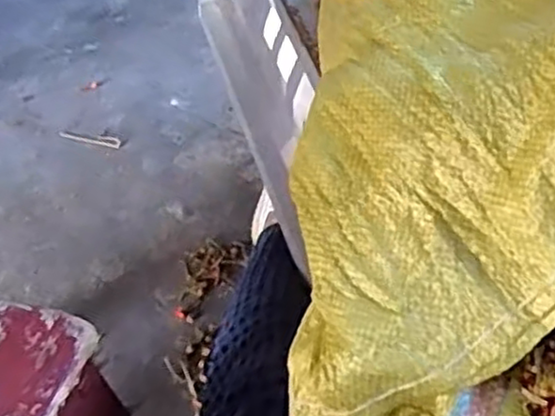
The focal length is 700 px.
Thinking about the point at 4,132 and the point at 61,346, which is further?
the point at 4,132

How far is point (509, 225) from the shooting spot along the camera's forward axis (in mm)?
343

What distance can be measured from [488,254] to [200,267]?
0.819 meters

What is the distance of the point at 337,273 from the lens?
1.286 ft

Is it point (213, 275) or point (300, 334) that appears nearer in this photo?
point (300, 334)

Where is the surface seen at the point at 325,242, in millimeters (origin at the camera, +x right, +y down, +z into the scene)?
(28, 19, 403)

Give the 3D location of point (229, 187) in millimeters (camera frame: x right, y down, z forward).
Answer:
(-80, -39, 1248)

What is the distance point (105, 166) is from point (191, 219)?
0.243 meters

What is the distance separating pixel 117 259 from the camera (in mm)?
1202

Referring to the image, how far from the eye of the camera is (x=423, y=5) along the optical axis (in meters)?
0.405

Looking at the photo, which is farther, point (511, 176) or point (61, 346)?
point (61, 346)

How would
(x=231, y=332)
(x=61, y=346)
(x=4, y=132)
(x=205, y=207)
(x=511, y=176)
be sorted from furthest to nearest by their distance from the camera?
(x=4, y=132) → (x=205, y=207) → (x=231, y=332) → (x=61, y=346) → (x=511, y=176)

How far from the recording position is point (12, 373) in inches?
19.20

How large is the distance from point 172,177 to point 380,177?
95.6 cm

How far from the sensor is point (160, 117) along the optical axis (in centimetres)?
143.8

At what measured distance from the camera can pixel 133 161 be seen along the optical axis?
1357 millimetres

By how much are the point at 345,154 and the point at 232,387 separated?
0.307m

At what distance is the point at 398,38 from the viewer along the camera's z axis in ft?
1.347

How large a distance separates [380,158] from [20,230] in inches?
40.29

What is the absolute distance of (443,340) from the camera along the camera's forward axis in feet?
1.174

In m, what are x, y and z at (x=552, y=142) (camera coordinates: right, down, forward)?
(0.128, -0.031, 0.316)

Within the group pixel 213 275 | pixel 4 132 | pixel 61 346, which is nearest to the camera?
pixel 61 346

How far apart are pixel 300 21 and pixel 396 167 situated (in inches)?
9.86
